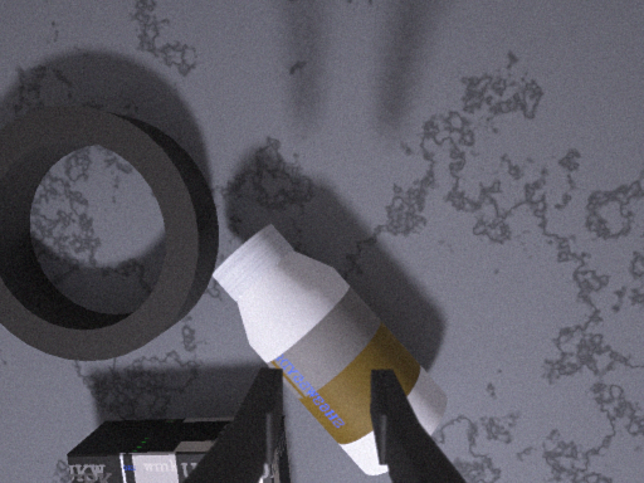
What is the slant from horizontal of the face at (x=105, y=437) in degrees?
90
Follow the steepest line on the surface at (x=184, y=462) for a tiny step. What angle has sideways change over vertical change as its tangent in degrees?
90
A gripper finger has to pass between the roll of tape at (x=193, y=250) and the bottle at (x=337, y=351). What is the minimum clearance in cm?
0.7
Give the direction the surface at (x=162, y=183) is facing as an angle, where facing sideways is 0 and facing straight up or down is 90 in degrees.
90
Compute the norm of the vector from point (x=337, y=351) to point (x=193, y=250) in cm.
6.8
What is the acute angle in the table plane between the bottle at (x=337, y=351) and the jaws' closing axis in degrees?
47
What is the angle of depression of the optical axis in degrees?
80
